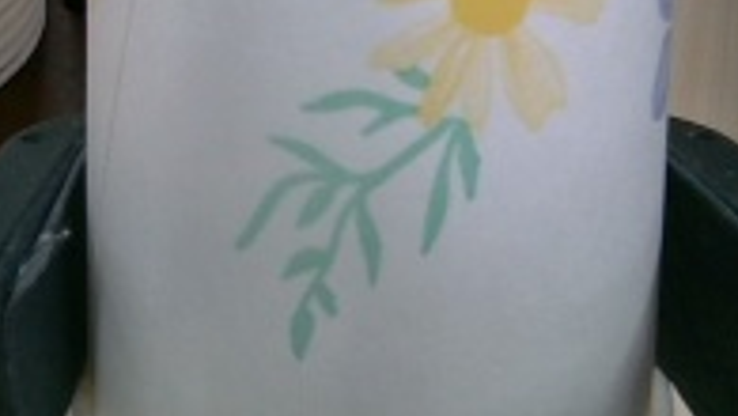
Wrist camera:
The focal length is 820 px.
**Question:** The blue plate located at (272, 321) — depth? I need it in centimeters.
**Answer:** This image doesn't seem to have a blue plate in it.

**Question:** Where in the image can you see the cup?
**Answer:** (384, 130)

